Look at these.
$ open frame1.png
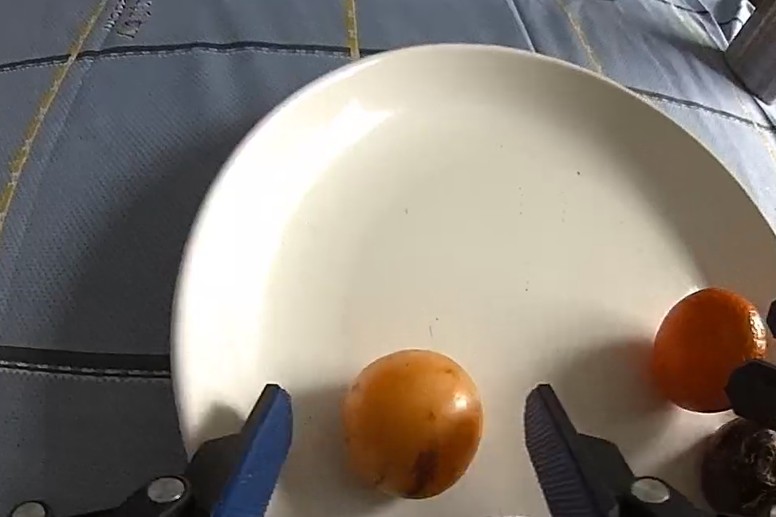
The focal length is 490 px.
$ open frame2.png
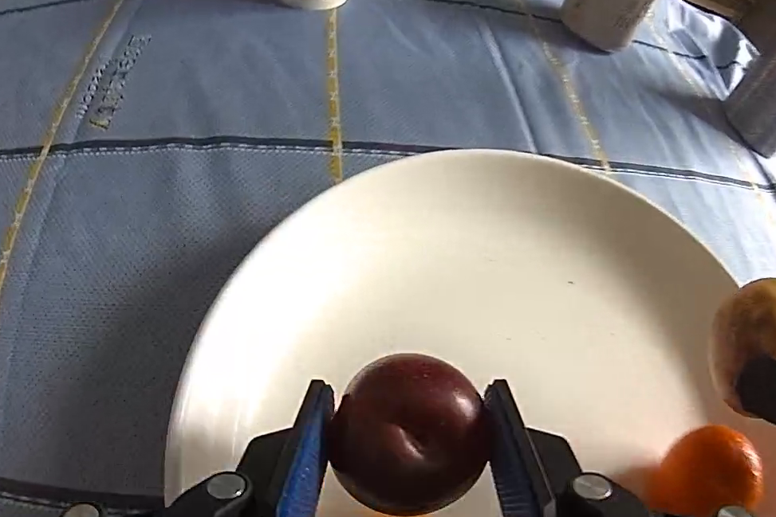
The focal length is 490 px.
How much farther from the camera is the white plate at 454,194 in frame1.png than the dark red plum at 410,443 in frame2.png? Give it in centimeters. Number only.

8.9

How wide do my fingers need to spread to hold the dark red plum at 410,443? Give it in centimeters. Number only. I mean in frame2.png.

3.7

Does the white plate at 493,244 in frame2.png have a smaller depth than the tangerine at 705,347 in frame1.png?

No.

